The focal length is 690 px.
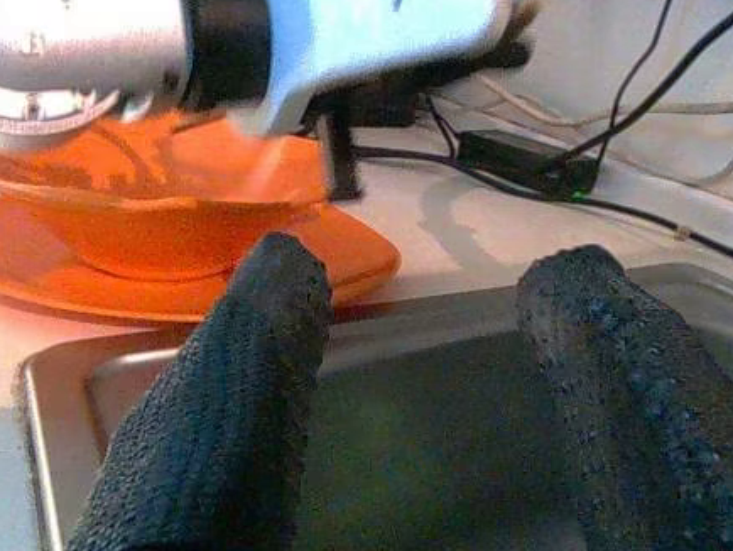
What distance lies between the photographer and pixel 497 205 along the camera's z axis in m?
0.542

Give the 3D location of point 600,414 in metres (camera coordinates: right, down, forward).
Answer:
(0.027, 0.016, 0.077)

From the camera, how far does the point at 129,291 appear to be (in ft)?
1.037

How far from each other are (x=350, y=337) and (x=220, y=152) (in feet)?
0.524

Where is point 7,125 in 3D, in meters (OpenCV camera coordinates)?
(-0.087, -0.036, 0.162)

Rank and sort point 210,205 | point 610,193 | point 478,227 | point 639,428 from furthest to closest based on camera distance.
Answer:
point 610,193, point 478,227, point 210,205, point 639,428

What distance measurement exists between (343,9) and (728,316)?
0.332 m

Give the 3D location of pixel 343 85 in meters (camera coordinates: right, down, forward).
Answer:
(-0.007, -0.053, 0.185)

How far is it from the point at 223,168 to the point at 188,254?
108mm

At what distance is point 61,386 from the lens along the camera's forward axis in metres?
0.253

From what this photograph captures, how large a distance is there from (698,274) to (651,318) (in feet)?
1.339

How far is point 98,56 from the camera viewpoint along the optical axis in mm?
166

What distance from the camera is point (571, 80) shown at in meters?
0.616

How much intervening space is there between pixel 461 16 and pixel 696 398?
0.107 meters

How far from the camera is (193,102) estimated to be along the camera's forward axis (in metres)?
0.186

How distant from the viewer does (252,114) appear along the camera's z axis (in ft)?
0.662

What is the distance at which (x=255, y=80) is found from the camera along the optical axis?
188 millimetres

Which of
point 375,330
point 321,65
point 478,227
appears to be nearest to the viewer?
point 321,65

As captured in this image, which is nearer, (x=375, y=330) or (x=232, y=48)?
(x=232, y=48)

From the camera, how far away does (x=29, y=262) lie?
13.34 inches

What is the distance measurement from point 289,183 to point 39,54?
218mm

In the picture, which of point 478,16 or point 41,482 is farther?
point 41,482

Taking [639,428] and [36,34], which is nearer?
[639,428]
